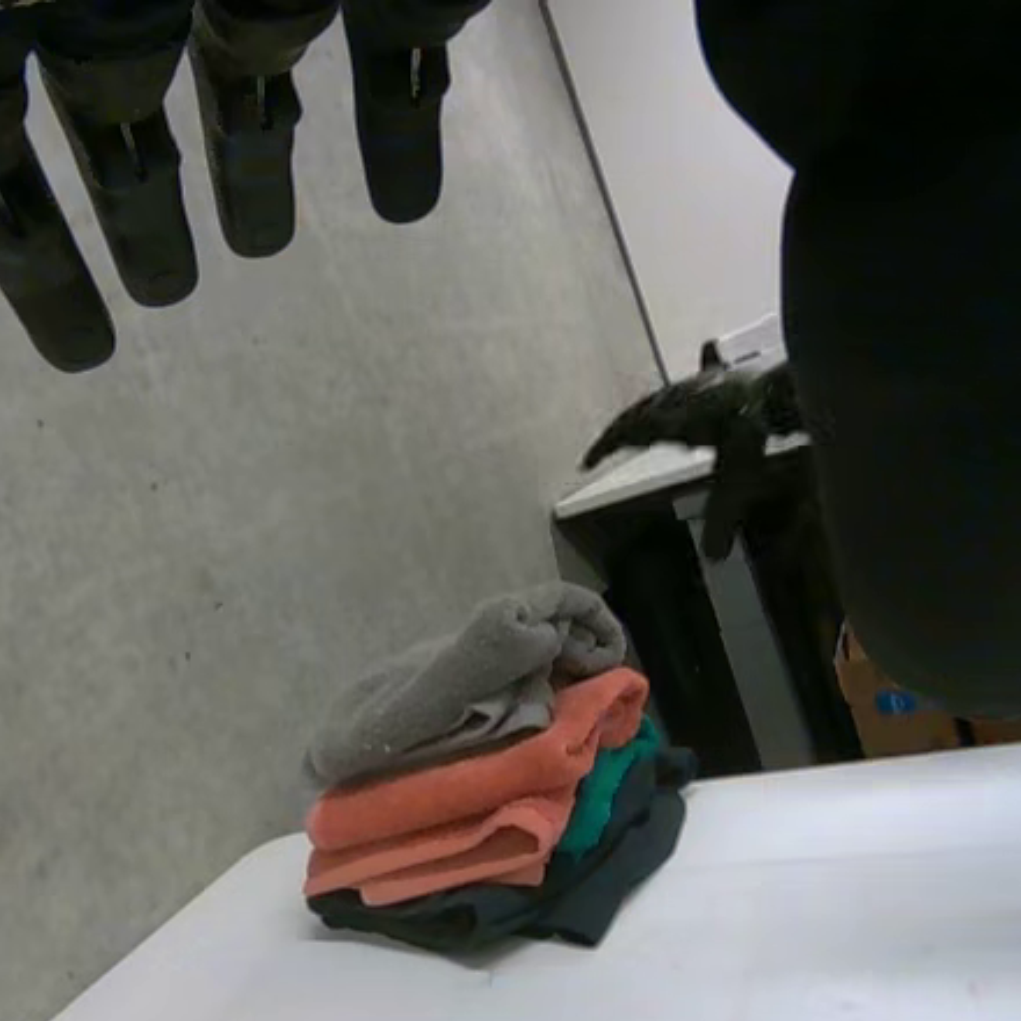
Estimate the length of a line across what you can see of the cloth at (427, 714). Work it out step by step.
Physical size ≈ 24.0 cm
Endpoints: (316, 779), (607, 610)
Size in the image = √((607 - 316)² + (779 - 610)²) = 337 px
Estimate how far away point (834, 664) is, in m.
1.68
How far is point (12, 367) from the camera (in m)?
0.83
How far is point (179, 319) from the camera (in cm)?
103.5
